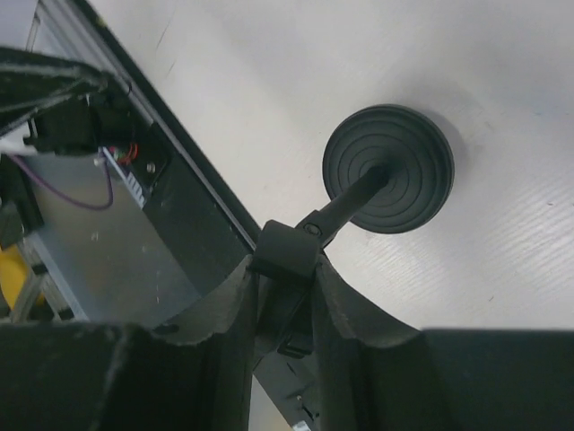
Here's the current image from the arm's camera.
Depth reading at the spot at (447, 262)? 351 millimetres
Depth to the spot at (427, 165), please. 278 millimetres
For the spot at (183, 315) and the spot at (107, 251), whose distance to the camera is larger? the spot at (107, 251)
